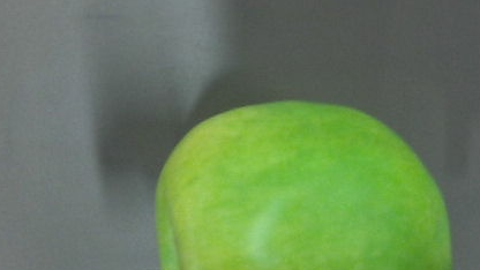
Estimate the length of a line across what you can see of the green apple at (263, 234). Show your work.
Actual size ≈ 8.9 cm
Edges: (158, 234), (449, 234)
Size in pixels = 449 - 158 = 291 px
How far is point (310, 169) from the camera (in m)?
0.145
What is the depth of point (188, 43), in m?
0.173
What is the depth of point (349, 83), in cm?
18.0
